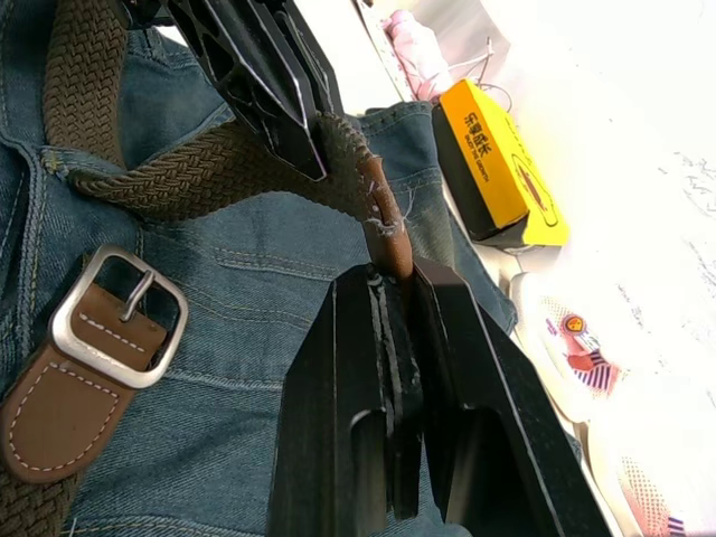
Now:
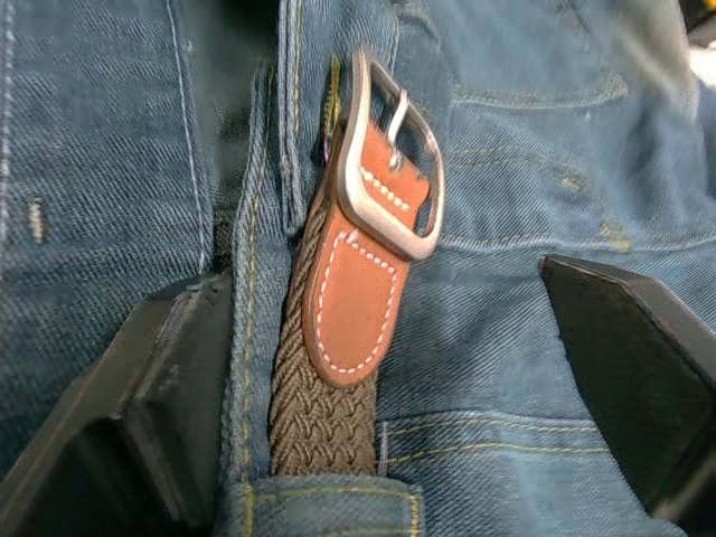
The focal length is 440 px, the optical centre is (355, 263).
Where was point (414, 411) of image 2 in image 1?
[111, 513]
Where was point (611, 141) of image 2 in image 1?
hidden
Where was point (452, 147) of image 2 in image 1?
[232, 303]
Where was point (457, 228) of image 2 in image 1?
[206, 367]
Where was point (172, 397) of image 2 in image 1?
on the gripper
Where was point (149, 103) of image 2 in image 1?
out of view
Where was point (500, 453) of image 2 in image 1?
out of view
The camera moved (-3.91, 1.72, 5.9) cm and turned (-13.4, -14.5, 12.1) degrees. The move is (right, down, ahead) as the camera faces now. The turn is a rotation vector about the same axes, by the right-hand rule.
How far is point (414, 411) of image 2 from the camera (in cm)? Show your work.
In image 1: (111, 513)
Lens distortion: small
With the camera's turn undone = (111, 513) rotated by (13.4, 14.5, -12.1) degrees = (293, 403)
Parallax in x = 293 - 414 = -121 px
Pixels from centre = 293 - 355 = -62 px
Depth = (focal length * move right - pixels from centre * move ahead) / parallax = (440 * (-3.91) - (-62) * 5.9) / (-121) = (-1720.4 - (-365.8)) / (-121) = -1354.6 / (-121) = 11.2 cm
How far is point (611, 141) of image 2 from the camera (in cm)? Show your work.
In image 1: hidden, so can't triangulate
Estimated depth ~ 23.4 cm
